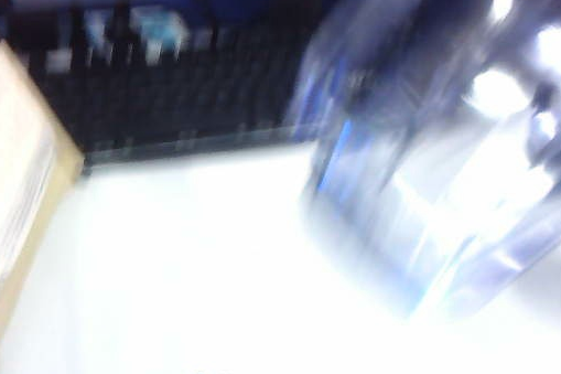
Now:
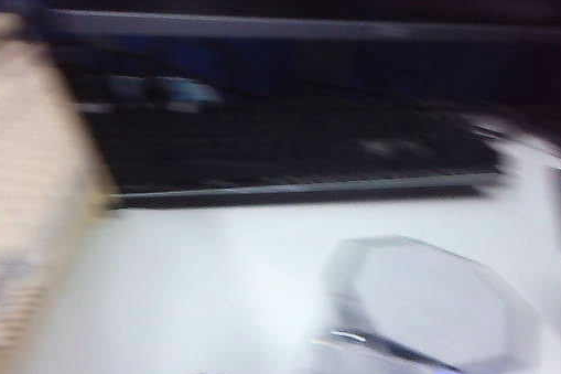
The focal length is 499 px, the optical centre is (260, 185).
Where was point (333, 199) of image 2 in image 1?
[296, 144]
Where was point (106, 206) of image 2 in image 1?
[75, 172]
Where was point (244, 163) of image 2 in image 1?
[204, 119]
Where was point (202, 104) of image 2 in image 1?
[163, 51]
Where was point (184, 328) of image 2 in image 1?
[151, 290]
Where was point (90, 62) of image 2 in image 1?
[46, 14]
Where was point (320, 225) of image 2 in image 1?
[281, 174]
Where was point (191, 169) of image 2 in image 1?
[153, 129]
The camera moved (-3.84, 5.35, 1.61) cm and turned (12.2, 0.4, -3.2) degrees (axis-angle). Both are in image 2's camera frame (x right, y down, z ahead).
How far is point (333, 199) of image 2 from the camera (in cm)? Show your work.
Same point in image 1: (296, 144)
Lens distortion: small
Corrected for the turn = (296, 144) rotated by (-12.2, -0.4, 3.2) degrees = (292, 253)
Disparity in y = 253 - 199 = 54 px
Pixels from centre = 253 - 185 = 68 px
Depth = (focal length * move down - pixels from centre * move ahead) / disparity = (499 * 5.35 - 68 * 1.61) / 54 = (2669.65 - 109.48) / 54 = 2560.17 / 54 = 47.4 cm
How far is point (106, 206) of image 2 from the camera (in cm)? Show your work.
Same point in image 1: (75, 172)
Lens distortion: small
Corrected for the turn = (75, 172) rotated by (-12.2, -0.4, 3.2) degrees = (66, 269)
Disparity in y = 269 - 206 = 63 px
Pixels from centre = 269 - 185 = 84 px
Depth = (focal length * move down - pixels from centre * move ahead) / disparity = (499 * 5.35 - 84 * 1.61) / 63 = (2669.65 - 135.24) / 63 = 2534.41 / 63 = 40.2 cm
